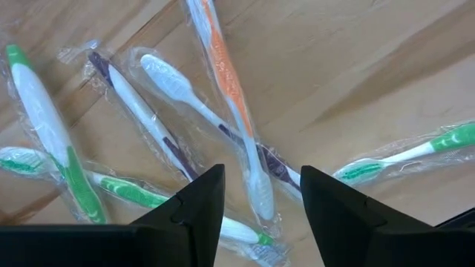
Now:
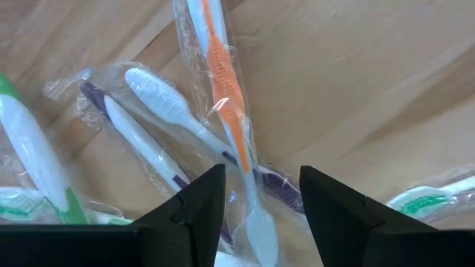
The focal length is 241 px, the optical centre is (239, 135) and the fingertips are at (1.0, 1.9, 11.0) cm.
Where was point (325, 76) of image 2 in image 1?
[287, 62]
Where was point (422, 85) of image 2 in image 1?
[364, 73]
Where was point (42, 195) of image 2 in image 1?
[48, 153]
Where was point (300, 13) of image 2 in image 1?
[267, 9]
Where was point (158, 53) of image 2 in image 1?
[150, 36]
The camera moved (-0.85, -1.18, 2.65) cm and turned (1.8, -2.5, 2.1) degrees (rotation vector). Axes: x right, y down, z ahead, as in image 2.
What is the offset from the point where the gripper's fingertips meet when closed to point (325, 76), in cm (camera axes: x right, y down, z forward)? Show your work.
In image 1: (287, 62)
Lens distortion: small
With the camera's turn undone = (287, 62) rotated by (-1.8, 2.5, -2.1) degrees = (295, 68)
Parallax in x = 295 - 325 = -30 px
Pixels from centre = 295 - 239 = 56 px
Depth = (focal length * move right - pixels from centre * move ahead) / parallax = (241 * (-0.85) - 56 * 2.65) / (-30) = (-204.85 - 148.4) / (-30) = -353.25 / (-30) = 11.8 cm
Right of the camera = (x - centre x) * depth / focal length = (325 - 239) * 11.8 / 241 = 4.2 cm
Down from the camera = (y - centre y) * depth / focal length = (76 - 135) * 11.8 / 241 = -2.9 cm
From the fingertips = (right, down, depth) - fingertips = (4.2, -2.9, 11.8) - (1.0, 1.9, 11.0) = (3.2, -4.8, 0.8) cm
Between the fingers? no
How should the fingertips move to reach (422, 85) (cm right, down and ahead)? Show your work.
In image 1: (364, 73)
Lens distortion: small
With the camera's turn undone = (364, 73) rotated by (-1.8, 2.5, -2.1) degrees = (374, 75)
Parallax in x = 374 - 422 = -48 px
Pixels from centre = 374 - 239 = 135 px
Depth = (focal length * move right - pixels from centre * move ahead) / parallax = (241 * (-0.85) - 135 * 2.65) / (-48) = (-204.85 - 357.75) / (-48) = -562.6 / (-48) = 11.7 cm
Right of the camera = (x - centre x) * depth / focal length = (422 - 239) * 11.7 / 241 = 8.9 cm
Down from the camera = (y - centre y) * depth / focal length = (85 - 135) * 11.7 / 241 = -2.4 cm
From the fingertips = (right, down, depth) - fingertips = (8.9, -2.4, 11.7) - (1.0, 1.9, 11.0) = (7.9, -4.3, 0.7) cm
Between the fingers? no
